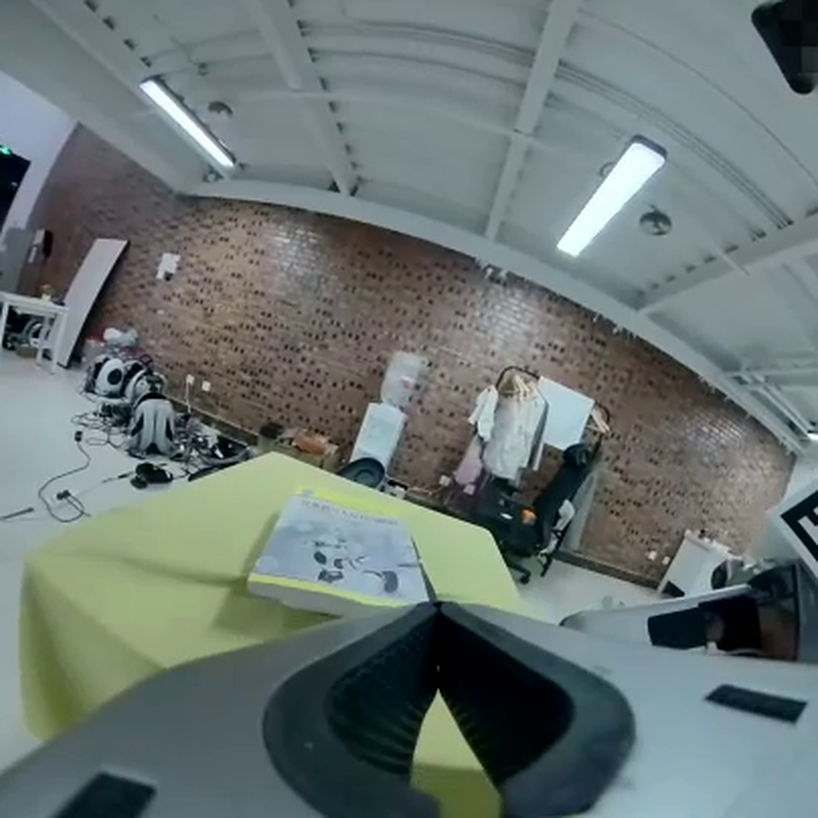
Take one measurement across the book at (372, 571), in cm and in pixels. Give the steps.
True size ≈ 20.7 cm
Edges: (268, 540), (432, 589)
Size in pixels = √((432 − 268)² + (589 − 540)²) = 171 px
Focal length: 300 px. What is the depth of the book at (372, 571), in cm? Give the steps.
Distance = focal length × true size ÷ size in pixels = 300 × 20.7 ÷ 171 = 36.3 cm
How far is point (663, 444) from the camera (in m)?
2.868
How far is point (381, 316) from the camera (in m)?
2.682
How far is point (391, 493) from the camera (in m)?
2.626
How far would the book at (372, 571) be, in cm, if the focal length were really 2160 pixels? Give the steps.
Distance = focal length × true size ÷ size in pixels = 2160 × 20.7 ÷ 171 = 261.5 cm
